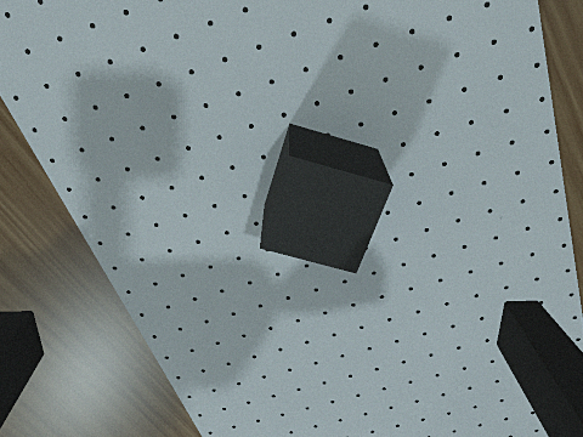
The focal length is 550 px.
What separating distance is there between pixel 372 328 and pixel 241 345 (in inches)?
2.55

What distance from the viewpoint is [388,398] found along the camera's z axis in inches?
11.18

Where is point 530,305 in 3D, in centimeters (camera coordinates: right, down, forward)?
(4.8, 1.7, 10.9)

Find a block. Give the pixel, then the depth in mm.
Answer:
(324, 199), 192 mm

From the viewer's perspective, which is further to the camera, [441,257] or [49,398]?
[49,398]

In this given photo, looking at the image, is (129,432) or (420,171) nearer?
(420,171)

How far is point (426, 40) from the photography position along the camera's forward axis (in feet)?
0.669

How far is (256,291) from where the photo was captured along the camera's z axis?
254 mm

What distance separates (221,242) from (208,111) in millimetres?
59

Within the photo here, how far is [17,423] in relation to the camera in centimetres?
29.4

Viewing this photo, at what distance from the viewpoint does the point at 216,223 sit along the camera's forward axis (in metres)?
0.238

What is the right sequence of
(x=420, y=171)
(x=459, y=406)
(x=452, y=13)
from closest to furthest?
(x=452, y=13), (x=420, y=171), (x=459, y=406)

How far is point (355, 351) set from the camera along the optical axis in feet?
0.886

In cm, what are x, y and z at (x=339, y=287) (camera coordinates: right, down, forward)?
(2.2, 3.2, 25.3)

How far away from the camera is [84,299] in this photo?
0.847 feet

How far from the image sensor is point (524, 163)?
0.740 feet

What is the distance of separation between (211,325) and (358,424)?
0.324 feet
